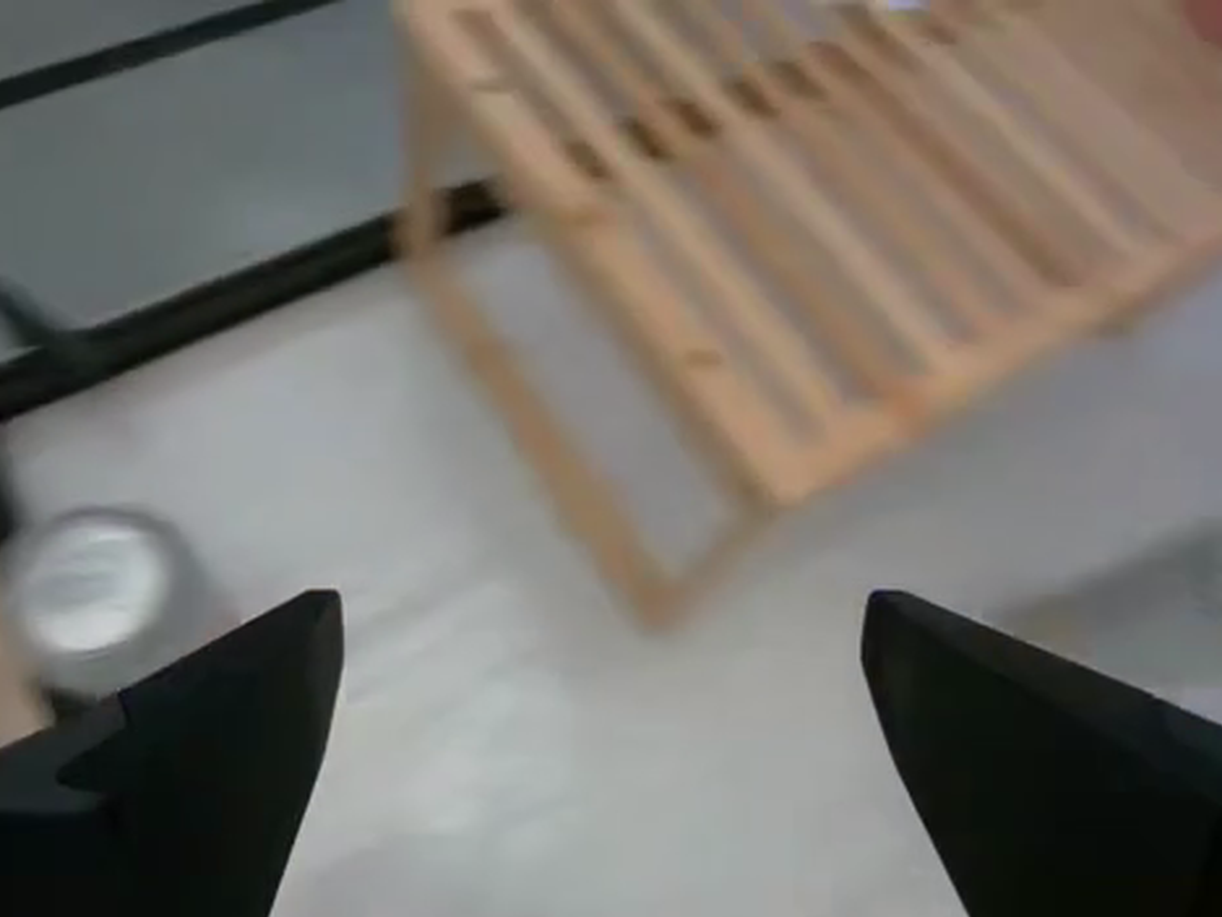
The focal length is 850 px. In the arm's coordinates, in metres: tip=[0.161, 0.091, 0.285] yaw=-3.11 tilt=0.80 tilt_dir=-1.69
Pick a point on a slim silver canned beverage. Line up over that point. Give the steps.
Slim silver canned beverage: pixel (110, 610)
Spot straight below the gripper: (450, 804)
Error right in the image: about -0.117 m
Error up in the image: about 0.047 m
Image right, in the arm's axes = (cos(yaw), sin(yaw)) = (cos(-3.11), sin(-3.11)) = (-1.000, -0.032)
Image up, in the arm's axes = (-sin(yaw), cos(yaw)) = (0.032, -1.000)
Move = error right * image right + error up * image up = -0.117 * (-1.000, -0.032) + 0.047 * (0.032, -1.000) = (0.119, -0.043) m
Goal = tip + move = (0.161, 0.091) + (0.119, -0.043) = (0.280, 0.048) m
Distance to move = sqrt(0.119^2 + (-0.043)^2) = 0.127 m
Lined up before moving (within 0.02 m)? 0.127 >= 0.02, so no
